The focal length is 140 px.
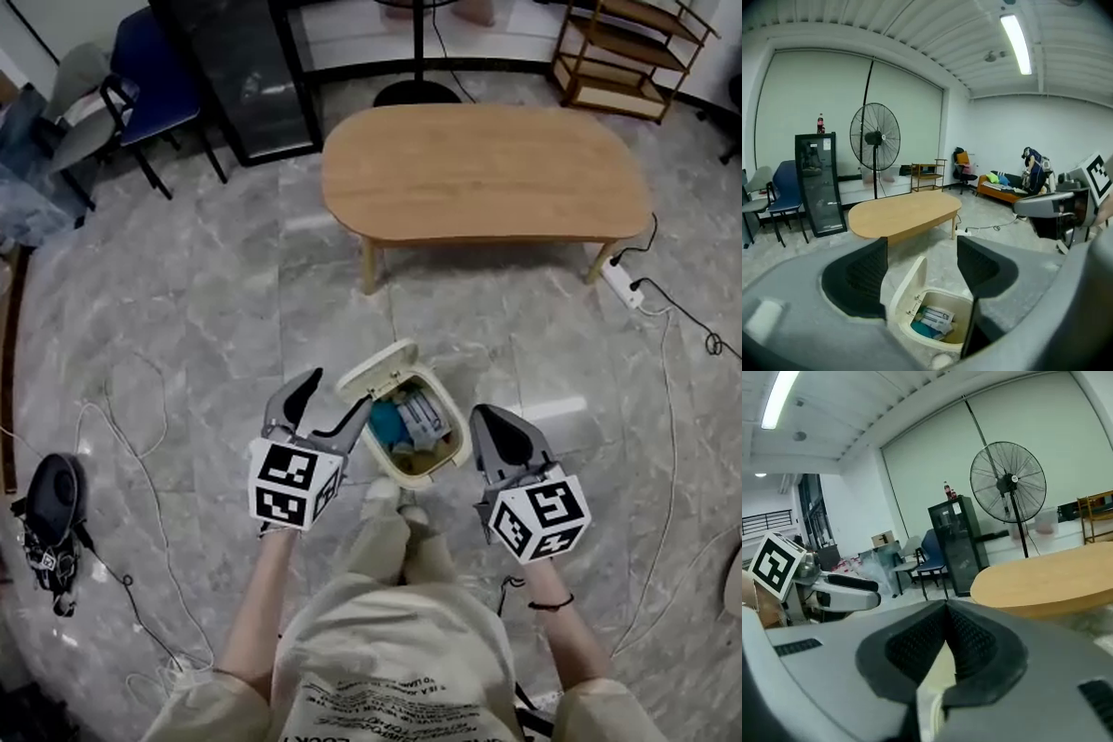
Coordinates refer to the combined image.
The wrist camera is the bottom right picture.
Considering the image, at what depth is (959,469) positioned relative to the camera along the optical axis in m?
1.72

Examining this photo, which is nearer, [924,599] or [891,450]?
[924,599]

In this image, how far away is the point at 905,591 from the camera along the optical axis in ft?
7.58

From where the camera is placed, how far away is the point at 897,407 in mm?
1517

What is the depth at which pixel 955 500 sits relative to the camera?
3.979ft

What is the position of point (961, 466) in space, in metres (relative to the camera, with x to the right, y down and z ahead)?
(0.457, -1.267, 1.691)

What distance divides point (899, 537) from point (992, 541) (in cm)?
155.3

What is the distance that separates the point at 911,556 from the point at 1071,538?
2.35 meters

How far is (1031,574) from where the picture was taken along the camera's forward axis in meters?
0.66

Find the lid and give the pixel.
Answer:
[933, 685]

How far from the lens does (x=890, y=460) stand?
2.22 m

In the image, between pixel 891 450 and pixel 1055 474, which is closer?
pixel 1055 474

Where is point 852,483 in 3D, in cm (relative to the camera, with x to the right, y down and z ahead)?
(-165.1, -149.0, 262.7)

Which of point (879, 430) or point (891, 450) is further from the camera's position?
point (891, 450)

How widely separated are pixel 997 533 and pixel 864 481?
257.2 centimetres

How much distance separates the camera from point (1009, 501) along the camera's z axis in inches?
44.69

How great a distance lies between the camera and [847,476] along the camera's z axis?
265.8cm

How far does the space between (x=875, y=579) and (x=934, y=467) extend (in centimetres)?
200.6
